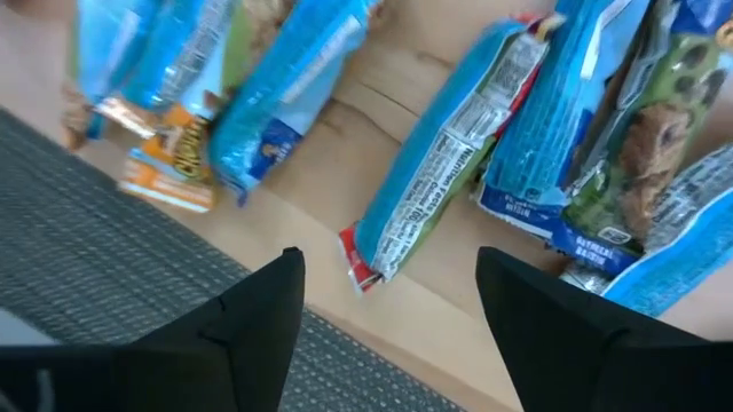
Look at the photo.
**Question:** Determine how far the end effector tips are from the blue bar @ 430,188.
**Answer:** The fingertips are 5 centimetres from the blue bar @ 430,188.

